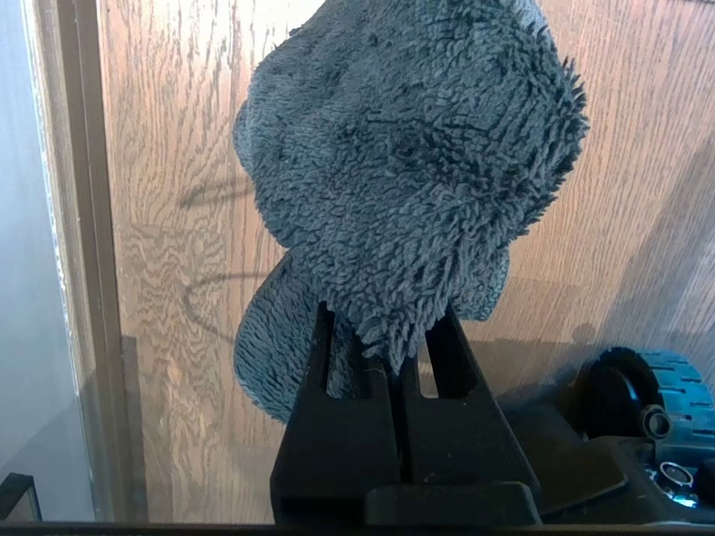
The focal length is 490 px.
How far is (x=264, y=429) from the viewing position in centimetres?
61.6

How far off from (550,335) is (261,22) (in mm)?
443

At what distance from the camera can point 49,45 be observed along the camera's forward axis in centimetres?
35.3

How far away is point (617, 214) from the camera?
0.502m

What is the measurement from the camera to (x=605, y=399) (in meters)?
0.525

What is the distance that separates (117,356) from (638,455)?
20.54 inches

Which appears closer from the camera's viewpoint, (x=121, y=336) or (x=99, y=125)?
(x=99, y=125)

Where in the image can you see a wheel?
[648,395]

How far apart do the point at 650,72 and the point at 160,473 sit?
724mm

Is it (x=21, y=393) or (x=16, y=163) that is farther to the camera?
(x=21, y=393)

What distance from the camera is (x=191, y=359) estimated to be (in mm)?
565

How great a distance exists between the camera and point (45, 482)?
0.457m

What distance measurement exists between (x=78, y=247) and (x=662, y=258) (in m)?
0.583

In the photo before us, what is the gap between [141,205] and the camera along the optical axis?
0.480 m

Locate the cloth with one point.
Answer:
[409, 156]

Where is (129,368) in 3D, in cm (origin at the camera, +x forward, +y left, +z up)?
(56.7, 27.4, -12.0)

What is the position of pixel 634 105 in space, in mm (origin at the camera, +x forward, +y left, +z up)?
(456, -251, 148)

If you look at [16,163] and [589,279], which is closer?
[16,163]

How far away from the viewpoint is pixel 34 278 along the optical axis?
1.285ft
